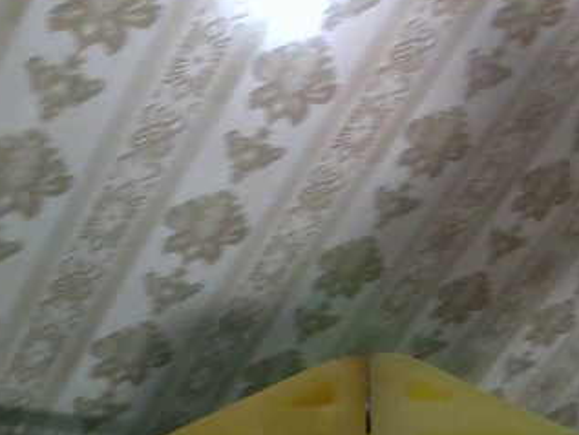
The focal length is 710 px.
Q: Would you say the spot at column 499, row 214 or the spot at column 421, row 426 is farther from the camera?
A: The spot at column 499, row 214.
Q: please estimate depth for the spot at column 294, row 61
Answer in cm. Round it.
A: 49 cm.
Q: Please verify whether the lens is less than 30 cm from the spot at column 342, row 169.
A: No.
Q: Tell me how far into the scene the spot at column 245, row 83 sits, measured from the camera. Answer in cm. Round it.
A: 49 cm.
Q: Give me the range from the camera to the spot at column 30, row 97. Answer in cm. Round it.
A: 46 cm.
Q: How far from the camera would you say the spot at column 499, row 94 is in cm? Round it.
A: 56 cm.
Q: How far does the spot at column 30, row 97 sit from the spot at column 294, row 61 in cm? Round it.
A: 17 cm.
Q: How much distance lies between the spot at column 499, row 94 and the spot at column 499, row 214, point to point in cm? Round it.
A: 13 cm.
